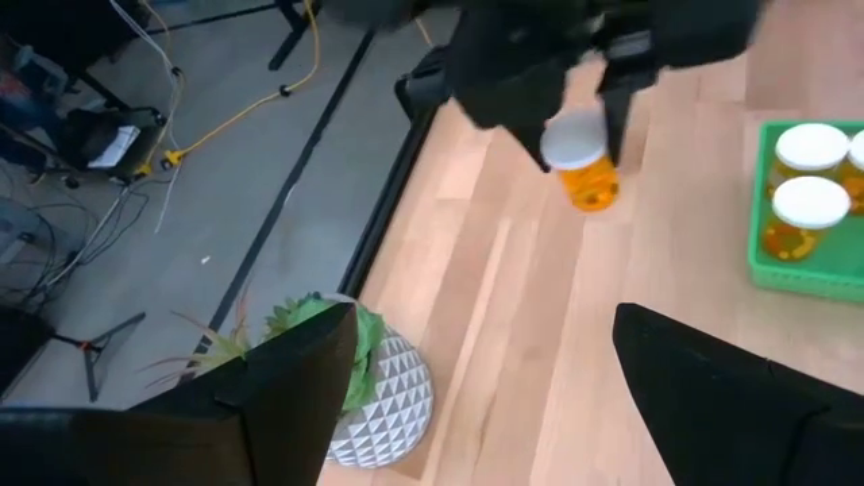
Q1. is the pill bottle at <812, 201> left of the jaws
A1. Nope

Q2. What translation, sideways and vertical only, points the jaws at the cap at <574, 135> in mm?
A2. right 80; up 26

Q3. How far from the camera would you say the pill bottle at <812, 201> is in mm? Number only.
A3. 335

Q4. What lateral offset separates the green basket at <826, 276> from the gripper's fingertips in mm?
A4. right 282

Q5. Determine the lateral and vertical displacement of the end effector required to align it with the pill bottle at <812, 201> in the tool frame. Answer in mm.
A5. right 280; down 26

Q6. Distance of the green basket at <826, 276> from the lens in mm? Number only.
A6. 324

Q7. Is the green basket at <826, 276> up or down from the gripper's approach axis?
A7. down

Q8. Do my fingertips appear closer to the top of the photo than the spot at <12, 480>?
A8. Yep

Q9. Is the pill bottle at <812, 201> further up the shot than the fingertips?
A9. Yep

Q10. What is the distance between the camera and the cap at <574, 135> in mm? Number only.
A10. 287

